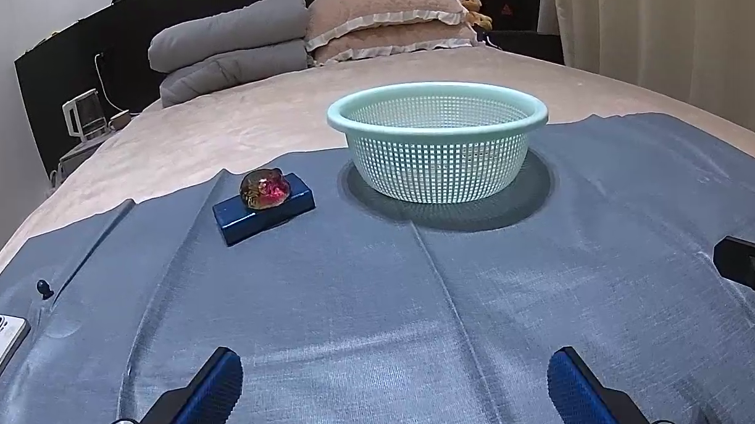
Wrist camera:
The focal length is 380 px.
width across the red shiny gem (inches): 1.7
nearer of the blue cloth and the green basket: blue cloth
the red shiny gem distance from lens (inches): 12.5
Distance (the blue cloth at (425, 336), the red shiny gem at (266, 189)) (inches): 7.7
